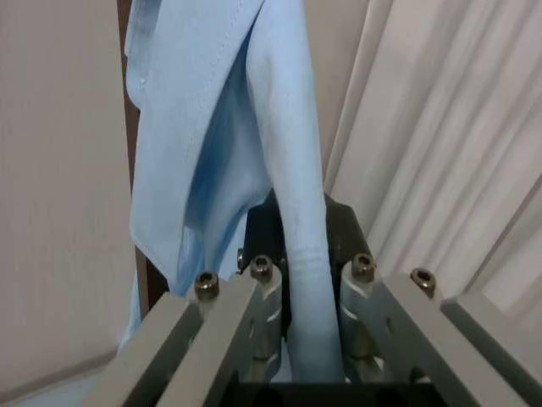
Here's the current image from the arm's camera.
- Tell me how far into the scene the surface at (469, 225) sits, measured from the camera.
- 40 cm
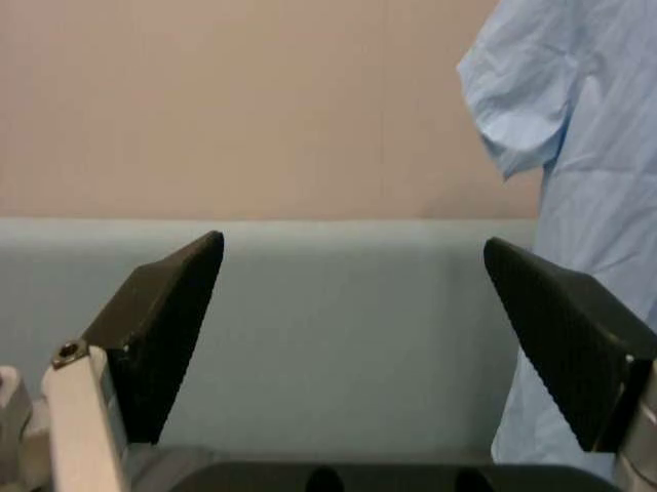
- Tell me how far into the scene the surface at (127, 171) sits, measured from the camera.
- 77 cm
